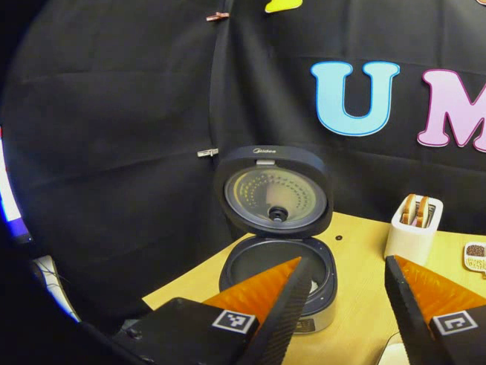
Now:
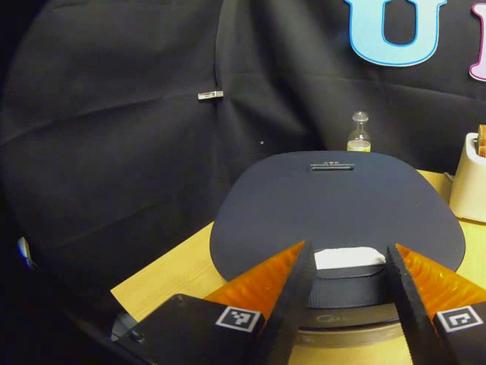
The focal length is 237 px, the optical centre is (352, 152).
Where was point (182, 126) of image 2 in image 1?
[186, 178]
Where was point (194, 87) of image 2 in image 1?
[194, 146]
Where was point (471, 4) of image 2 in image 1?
[422, 71]
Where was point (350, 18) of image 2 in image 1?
[316, 92]
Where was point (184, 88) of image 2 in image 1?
[186, 147]
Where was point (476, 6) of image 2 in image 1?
[427, 73]
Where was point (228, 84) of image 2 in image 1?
[222, 142]
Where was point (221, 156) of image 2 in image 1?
[218, 201]
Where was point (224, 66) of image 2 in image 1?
[218, 126]
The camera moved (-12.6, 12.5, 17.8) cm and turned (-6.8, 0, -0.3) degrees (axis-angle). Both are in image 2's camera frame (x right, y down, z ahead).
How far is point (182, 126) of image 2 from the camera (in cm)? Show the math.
In image 1: (186, 178)
Lens distortion: too large to triangulate
Depth ≈ 66.1 cm
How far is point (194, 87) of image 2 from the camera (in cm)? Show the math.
In image 1: (194, 146)
Lens distortion: too large to triangulate
Depth ≈ 67.7 cm
